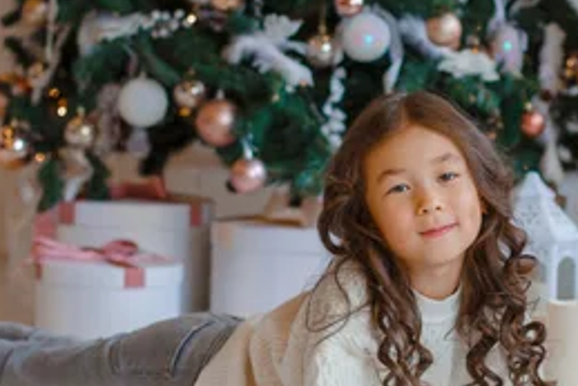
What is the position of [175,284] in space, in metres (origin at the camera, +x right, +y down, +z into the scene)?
(-0.21, 0.17, 2.78)

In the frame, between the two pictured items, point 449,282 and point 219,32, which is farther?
point 219,32

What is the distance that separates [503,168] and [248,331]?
0.39 meters

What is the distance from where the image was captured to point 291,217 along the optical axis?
3.03 meters

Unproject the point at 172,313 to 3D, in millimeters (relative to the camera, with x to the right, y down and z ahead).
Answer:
(-210, 219, 2789)

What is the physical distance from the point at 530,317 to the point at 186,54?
1192mm

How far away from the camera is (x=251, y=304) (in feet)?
9.68

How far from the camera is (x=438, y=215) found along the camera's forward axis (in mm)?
1671

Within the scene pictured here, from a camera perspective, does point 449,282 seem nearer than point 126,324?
Yes

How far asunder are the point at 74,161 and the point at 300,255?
51 cm

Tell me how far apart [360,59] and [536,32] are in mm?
523

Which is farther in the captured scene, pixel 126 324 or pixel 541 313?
pixel 126 324

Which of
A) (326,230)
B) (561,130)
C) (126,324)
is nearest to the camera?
(326,230)

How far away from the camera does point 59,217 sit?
3.08m

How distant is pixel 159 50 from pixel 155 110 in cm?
14

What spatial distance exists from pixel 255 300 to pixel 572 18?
907mm

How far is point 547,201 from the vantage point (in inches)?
110

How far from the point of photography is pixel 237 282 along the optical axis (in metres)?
2.97

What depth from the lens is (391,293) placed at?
1698mm

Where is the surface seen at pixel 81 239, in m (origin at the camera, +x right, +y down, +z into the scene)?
(-0.41, 0.09, 3.05)

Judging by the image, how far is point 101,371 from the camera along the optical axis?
82.1 inches

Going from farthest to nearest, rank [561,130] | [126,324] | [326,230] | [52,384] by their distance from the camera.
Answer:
[561,130] > [126,324] > [52,384] > [326,230]

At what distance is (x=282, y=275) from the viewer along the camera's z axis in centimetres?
294
